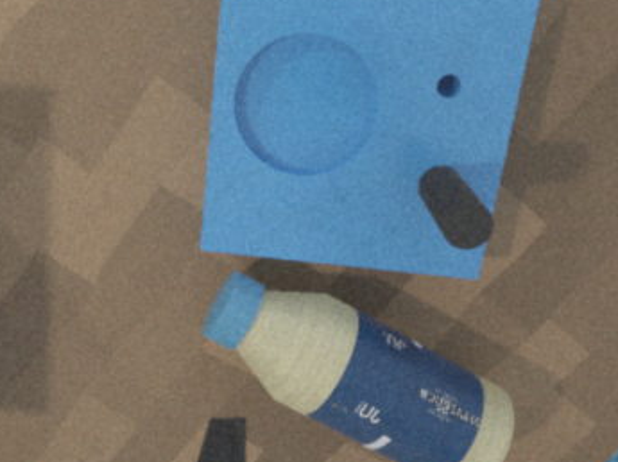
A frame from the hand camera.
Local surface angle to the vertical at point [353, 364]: 56°
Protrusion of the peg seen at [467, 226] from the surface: 1.7 inches
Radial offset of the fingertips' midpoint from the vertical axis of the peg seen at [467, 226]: 1.3 inches
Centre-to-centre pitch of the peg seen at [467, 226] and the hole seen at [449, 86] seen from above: 1.5 inches
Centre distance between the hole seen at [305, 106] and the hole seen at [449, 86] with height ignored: 2.1 inches
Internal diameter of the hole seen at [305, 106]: 2.2 inches
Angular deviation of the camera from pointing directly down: 22°
